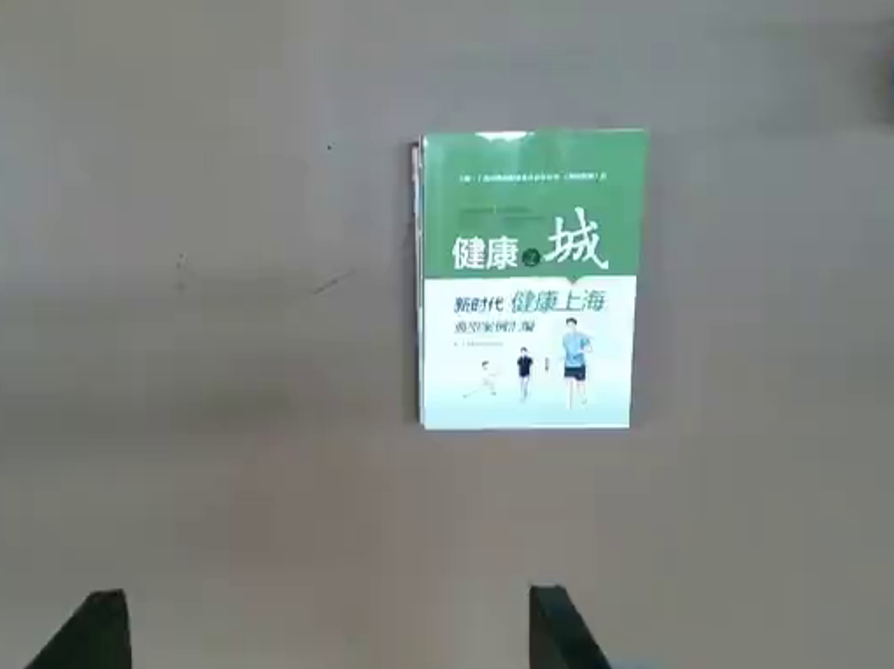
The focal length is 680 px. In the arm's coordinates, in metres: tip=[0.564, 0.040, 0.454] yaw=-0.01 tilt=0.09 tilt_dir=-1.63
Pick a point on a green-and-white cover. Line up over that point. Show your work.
Green-and-white cover: at (528, 214)
Where the gripper would land: (365, 313)
Offset right in the image ≈ 0.130 m
Offset up in the image ≈ 0.083 m
Image right, in the arm's axes = (cos(yaw), sin(yaw)) = (cos(-0.01), sin(-0.01)) = (1.000, -0.010)
Image up, in the arm's axes = (-sin(yaw), cos(yaw)) = (0.010, 1.000)
Move = offset right × image right + offset up × image up = 0.130 × (1.000, -0.010) + 0.083 × (0.010, 1.000) = (0.131, 0.082) m
Target = tip + move = (0.564, 0.040) + (0.131, 0.082) = (0.695, 0.122) m
Distance to move = √(0.131² + 0.082²) = 0.155 m
Lined up before moving (within 0.02 m)? 0.155 ≥ 0.02, so no
